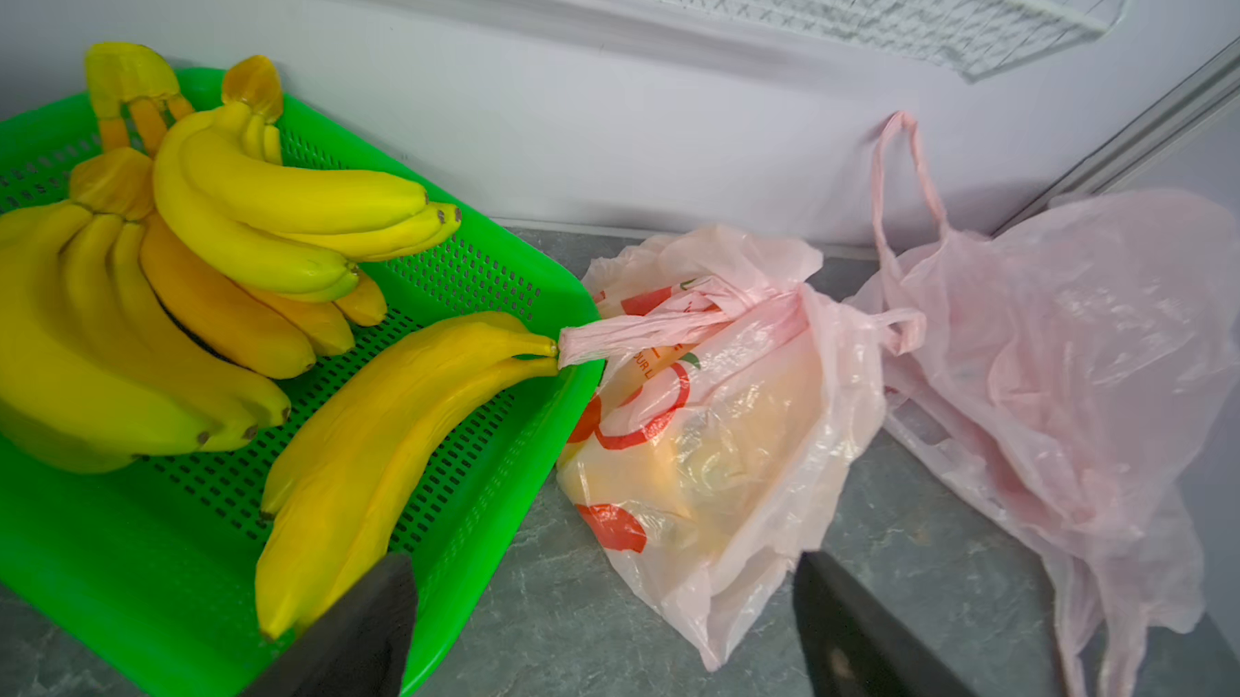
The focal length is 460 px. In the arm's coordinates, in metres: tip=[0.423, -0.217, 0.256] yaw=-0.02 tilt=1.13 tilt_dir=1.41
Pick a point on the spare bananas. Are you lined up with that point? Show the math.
Spare bananas: at (393, 447)
Spot straight below the gripper: (486, 652)
Error right in the picture ≈ -0.072 m
Error up in the picture ≈ 0.092 m
Picture right, in the arm's axes = (cos(yaw), sin(yaw)) = (cos(-0.02), sin(-0.02)) = (1.000, -0.020)
Picture up, in the arm's axes = (-sin(yaw), cos(yaw)) = (0.020, 1.000)
Move = error right × picture right + error up × picture up = -0.072 × (1.000, -0.020) + 0.092 × (0.020, 1.000) = (-0.070, 0.093) m
Goal = tip + move = (0.423, -0.217) + (-0.070, 0.093) = (0.353, -0.124) m
Distance to move = √((-0.070)² + 0.093²) = 0.116 m
Lined up (within 0.02 m)? 0.116 ≥ 0.02, so no
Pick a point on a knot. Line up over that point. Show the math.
Knot: at (785, 301)
Spot straight below the gripper: (486, 652)
Error right in the picture ≈ 0.148 m
Error up in the picture ≈ 0.165 m
Picture right, in the arm's axes = (cos(yaw), sin(yaw)) = (cos(-0.02), sin(-0.02)) = (1.000, -0.020)
Picture up, in the arm's axes = (-sin(yaw), cos(yaw)) = (0.020, 1.000)
Move = error right × picture right + error up × picture up = 0.148 × (1.000, -0.020) + 0.165 × (0.020, 1.000) = (0.151, 0.162) m
Goal = tip + move = (0.423, -0.217) + (0.151, 0.162) = (0.574, -0.055) m
Distance to move = √(0.151² + 0.162²) = 0.221 m
Lined up to begin with (within 0.02 m)? 0.221 ≥ 0.02, so no
